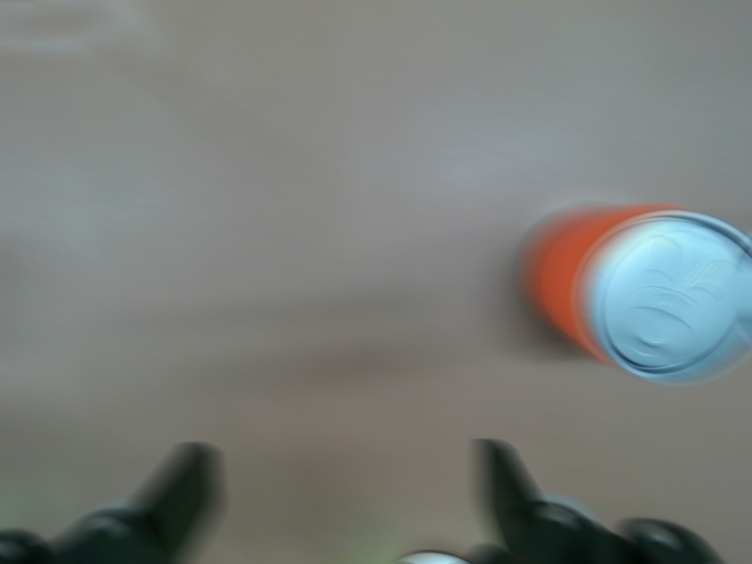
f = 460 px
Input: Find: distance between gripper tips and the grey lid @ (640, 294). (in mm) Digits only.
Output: 387
